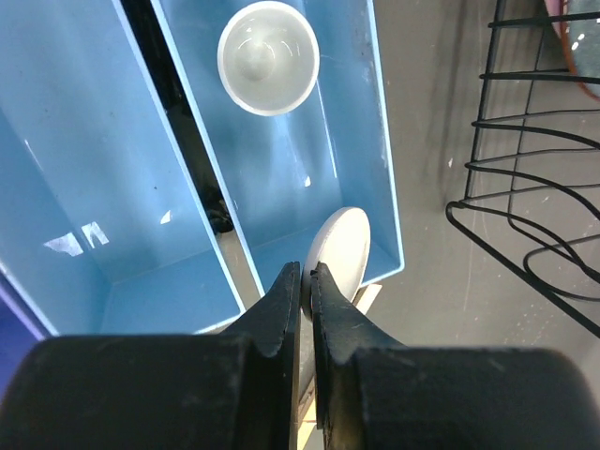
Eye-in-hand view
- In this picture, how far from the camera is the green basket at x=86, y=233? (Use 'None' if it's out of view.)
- None
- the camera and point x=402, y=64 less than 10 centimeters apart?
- no
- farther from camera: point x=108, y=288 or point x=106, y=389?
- point x=108, y=288
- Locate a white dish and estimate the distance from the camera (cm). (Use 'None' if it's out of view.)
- x=342, y=246, 15.6 centimeters
